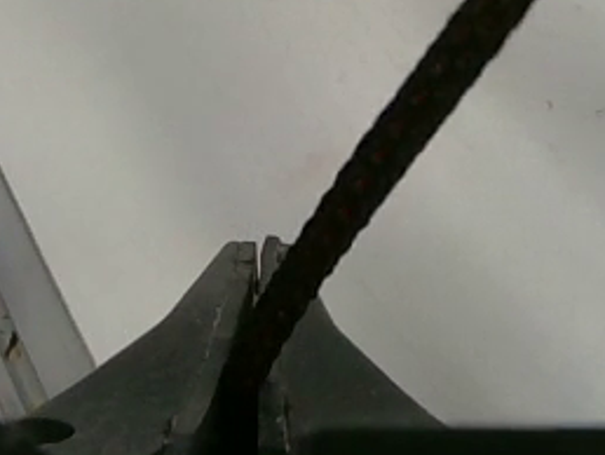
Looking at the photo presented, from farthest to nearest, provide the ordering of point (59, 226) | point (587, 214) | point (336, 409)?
1. point (59, 226)
2. point (587, 214)
3. point (336, 409)

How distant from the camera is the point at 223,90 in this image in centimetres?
36.8

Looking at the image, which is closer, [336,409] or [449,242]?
[336,409]

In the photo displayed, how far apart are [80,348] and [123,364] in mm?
243

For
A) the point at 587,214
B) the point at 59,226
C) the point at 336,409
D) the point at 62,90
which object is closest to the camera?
the point at 336,409

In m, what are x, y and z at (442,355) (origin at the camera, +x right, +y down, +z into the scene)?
(0.046, 0.042, 0.306)

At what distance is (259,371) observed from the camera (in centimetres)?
9.5

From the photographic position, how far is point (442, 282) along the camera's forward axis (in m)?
0.32

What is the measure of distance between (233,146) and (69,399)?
0.897ft

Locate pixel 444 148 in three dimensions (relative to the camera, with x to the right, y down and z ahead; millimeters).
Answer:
(53, -29, 340)

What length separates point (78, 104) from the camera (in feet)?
1.23

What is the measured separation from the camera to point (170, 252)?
339 mm

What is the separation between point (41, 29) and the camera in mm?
398

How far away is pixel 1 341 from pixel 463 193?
0.18m

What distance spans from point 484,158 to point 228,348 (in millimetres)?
250

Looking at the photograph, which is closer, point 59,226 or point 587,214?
point 587,214

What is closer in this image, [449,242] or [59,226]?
[449,242]

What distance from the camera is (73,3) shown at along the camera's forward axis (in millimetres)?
402

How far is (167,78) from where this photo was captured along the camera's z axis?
37.5 cm

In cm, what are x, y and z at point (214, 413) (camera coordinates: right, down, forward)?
(-0.8, 1.6, 8.2)

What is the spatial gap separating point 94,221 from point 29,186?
3.4cm

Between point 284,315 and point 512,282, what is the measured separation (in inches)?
9.02

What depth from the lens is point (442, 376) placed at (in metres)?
0.30
